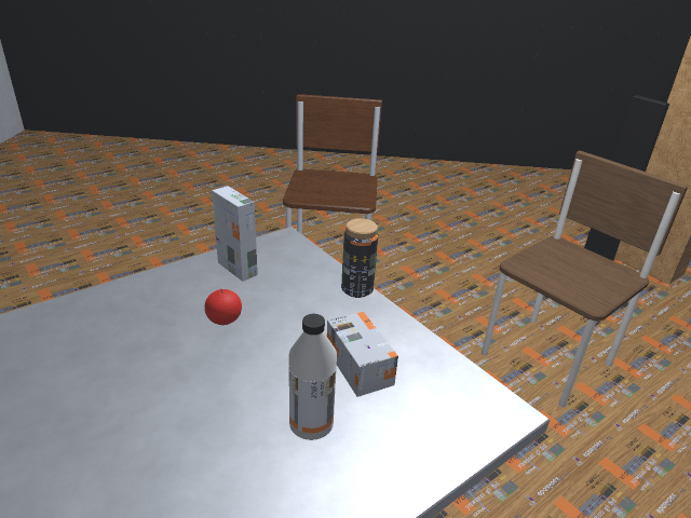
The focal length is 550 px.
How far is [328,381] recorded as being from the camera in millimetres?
763

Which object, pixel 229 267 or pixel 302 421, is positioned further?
pixel 229 267

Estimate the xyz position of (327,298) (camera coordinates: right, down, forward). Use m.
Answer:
(-0.036, 0.080, 1.116)

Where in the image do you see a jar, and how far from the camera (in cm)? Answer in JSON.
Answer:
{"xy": [360, 257], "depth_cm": 106.4}

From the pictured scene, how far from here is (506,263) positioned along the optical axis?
7.184ft

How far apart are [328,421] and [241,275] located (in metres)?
0.438

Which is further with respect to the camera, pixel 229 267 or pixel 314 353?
pixel 229 267

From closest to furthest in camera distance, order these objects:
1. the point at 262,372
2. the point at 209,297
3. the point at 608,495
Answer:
the point at 262,372 < the point at 209,297 < the point at 608,495

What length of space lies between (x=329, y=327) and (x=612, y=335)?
2.084m

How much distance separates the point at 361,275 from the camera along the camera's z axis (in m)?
1.087

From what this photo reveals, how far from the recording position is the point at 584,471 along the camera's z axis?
6.297 feet

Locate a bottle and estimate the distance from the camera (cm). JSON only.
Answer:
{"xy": [312, 381], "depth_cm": 75.0}

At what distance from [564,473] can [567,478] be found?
0.022 m

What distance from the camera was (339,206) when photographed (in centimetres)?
255.6

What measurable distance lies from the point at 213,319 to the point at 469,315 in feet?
6.089

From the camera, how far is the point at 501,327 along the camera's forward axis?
2584mm

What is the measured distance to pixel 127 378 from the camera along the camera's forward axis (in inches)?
35.47

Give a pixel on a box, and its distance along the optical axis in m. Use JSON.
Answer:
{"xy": [362, 353], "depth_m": 0.881}

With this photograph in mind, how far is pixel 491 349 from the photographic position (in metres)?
2.449

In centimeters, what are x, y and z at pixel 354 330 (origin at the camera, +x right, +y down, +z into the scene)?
(1.5, 12.1, 92.8)
